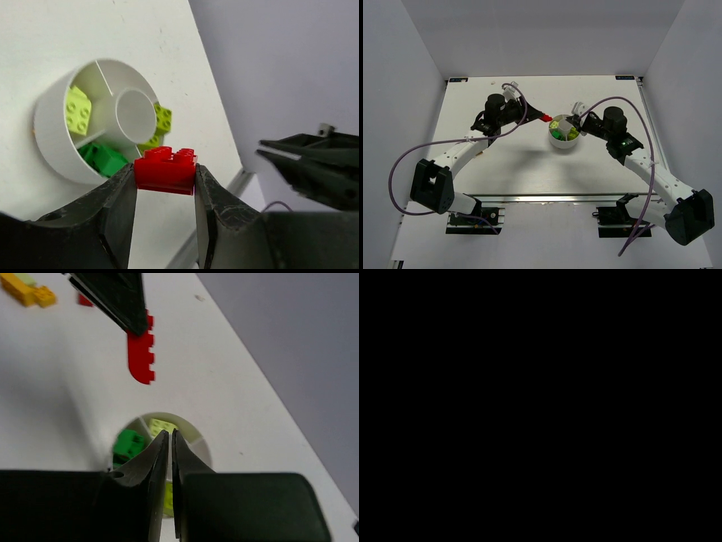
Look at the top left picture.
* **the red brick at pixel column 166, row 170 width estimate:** 3.2 cm.
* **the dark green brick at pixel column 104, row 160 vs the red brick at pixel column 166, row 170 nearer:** The red brick.
